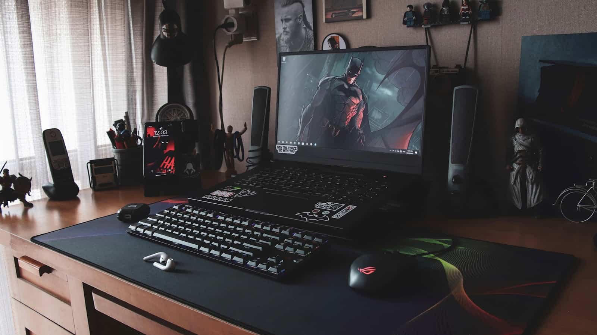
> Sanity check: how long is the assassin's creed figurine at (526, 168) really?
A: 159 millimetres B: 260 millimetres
A: 159 millimetres
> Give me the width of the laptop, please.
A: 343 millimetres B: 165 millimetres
A: 343 millimetres
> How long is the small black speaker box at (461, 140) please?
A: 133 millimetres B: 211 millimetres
B: 211 millimetres
